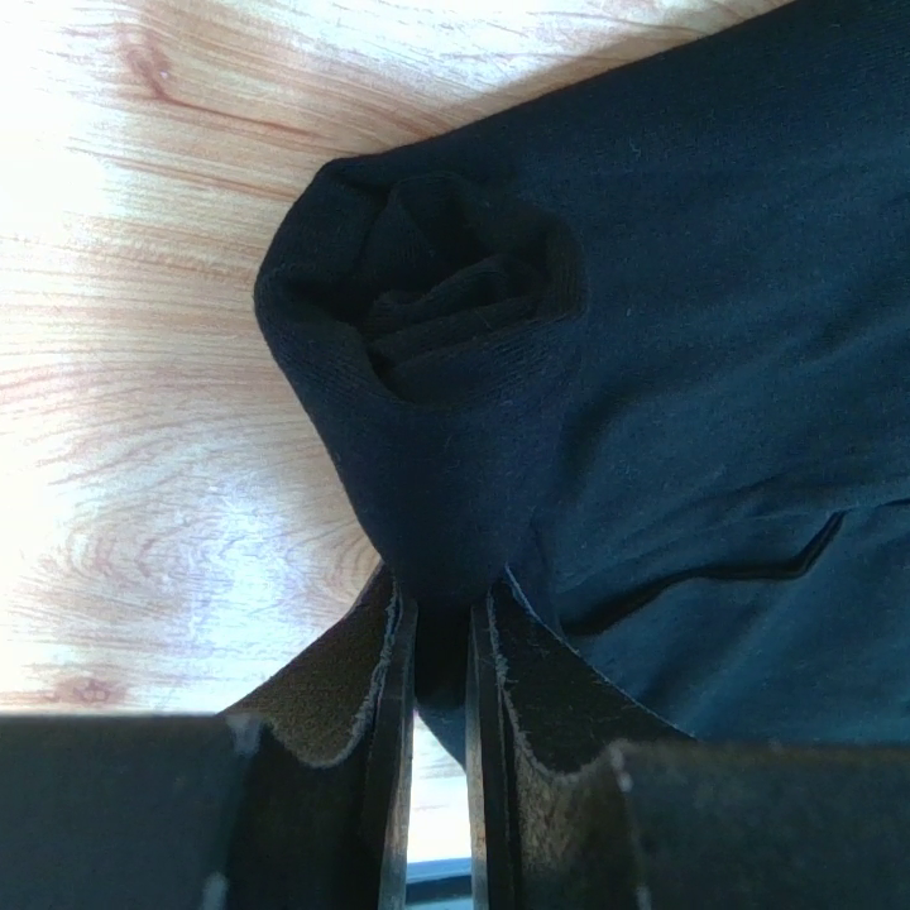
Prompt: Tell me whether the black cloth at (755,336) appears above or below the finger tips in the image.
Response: The black cloth at (755,336) appears above the finger tips in the image.

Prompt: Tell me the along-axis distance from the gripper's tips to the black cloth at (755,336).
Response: Approximately 4.2 centimetres.

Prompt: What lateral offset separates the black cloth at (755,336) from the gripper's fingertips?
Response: That's 6.1 centimetres right.

